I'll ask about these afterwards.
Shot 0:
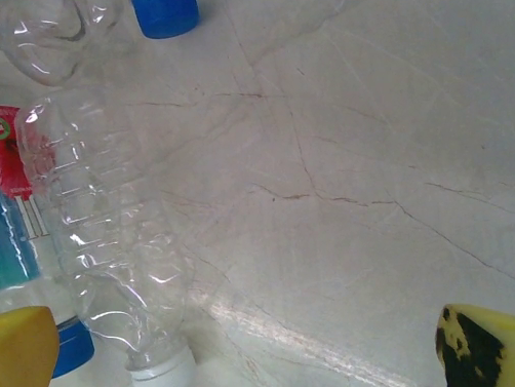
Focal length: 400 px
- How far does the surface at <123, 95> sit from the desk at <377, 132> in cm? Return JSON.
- {"answer_cm": 14.2}
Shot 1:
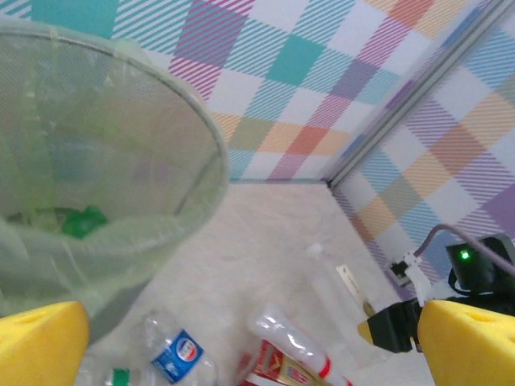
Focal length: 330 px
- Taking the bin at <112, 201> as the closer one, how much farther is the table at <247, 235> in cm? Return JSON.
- {"answer_cm": 18.4}
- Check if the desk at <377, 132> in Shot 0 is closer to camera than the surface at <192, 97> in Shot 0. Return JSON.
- {"answer": true}
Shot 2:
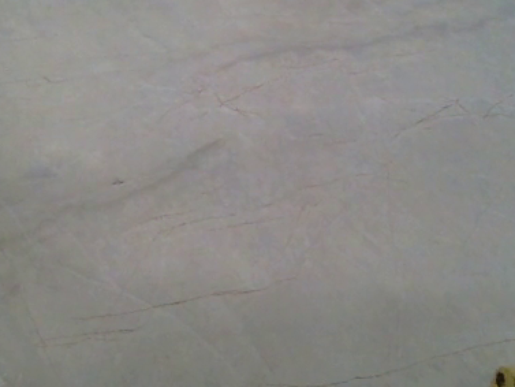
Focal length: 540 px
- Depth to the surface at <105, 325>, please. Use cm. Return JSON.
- {"answer_cm": 17.0}
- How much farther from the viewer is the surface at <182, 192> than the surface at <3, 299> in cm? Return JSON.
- {"answer_cm": 2.8}
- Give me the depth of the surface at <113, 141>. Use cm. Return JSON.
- {"answer_cm": 22.2}
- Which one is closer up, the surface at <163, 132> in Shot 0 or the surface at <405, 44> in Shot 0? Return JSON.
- {"answer": "surface at <405, 44> in Shot 0"}
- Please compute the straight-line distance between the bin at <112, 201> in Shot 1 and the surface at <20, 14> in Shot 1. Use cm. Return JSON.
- {"answer_cm": 25.4}
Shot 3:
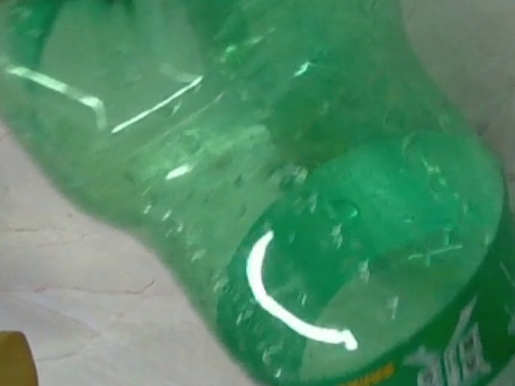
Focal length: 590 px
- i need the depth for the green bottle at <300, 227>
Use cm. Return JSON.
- {"answer_cm": 8.2}
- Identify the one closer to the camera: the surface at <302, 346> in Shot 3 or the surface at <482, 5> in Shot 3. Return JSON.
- {"answer": "surface at <302, 346> in Shot 3"}
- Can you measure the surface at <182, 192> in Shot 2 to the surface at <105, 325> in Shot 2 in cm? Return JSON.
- {"answer_cm": 5.9}
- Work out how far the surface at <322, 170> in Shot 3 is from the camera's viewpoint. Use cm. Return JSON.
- {"answer_cm": 8.2}
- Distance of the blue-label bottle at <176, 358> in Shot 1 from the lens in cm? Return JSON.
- {"answer_cm": 40.3}
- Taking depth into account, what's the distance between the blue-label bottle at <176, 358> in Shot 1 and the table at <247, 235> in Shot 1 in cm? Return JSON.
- {"answer_cm": 30.6}
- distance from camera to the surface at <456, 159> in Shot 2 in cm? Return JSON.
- {"answer_cm": 21.2}
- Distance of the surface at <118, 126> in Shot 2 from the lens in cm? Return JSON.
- {"answer_cm": 22.8}
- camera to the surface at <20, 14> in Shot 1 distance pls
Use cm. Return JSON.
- {"answer_cm": 36.3}
